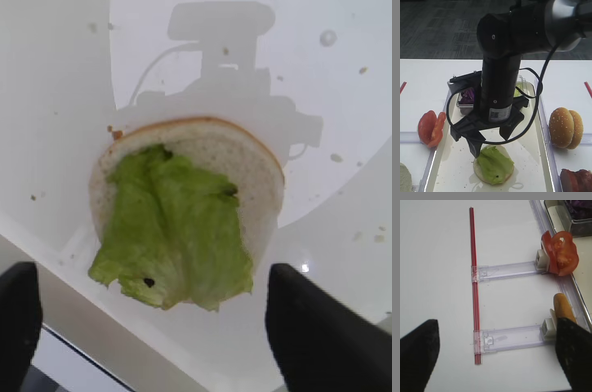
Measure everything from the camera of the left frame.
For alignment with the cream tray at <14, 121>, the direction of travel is left.
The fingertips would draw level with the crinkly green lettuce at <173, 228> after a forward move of 48 mm.
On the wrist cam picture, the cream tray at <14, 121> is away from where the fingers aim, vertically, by 32 mm up.
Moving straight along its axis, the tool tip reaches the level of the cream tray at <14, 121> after 87 mm.
